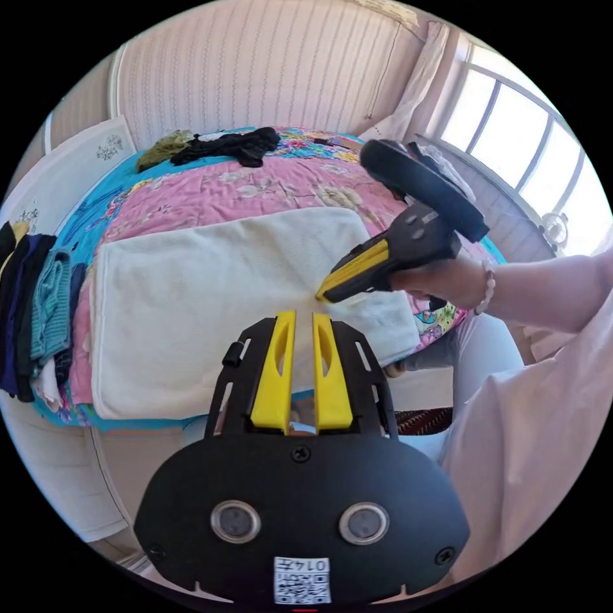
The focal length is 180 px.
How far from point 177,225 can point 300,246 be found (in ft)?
1.07

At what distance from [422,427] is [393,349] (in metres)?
0.29

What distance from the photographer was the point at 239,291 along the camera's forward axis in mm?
224

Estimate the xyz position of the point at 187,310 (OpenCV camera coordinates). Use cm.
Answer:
(-14.6, 0.4, 19.5)

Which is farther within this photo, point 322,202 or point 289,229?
point 322,202

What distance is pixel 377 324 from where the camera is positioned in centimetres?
26.5

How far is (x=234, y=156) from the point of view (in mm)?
601

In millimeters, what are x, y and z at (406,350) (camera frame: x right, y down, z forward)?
(164, 72, 265)

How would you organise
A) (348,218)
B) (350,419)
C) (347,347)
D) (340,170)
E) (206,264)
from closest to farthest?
(350,419) < (347,347) < (206,264) < (348,218) < (340,170)

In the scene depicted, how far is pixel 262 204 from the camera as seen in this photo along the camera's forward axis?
0.43 meters

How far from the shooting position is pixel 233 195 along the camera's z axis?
1.432 feet

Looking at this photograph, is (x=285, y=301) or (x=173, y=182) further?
(x=173, y=182)

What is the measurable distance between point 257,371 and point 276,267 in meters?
0.20

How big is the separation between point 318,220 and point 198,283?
21.4cm

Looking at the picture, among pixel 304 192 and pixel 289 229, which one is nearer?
pixel 289 229

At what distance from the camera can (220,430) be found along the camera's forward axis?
0.186 ft

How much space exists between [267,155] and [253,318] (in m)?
0.86

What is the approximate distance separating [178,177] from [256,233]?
60.7 cm

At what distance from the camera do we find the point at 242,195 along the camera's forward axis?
1.440 ft

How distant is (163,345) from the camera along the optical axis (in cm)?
16.9

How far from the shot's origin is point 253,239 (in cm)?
25.6

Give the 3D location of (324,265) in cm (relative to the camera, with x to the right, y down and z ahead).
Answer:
(2.7, -6.2, 26.8)

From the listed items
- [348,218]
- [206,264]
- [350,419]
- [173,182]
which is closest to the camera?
[350,419]
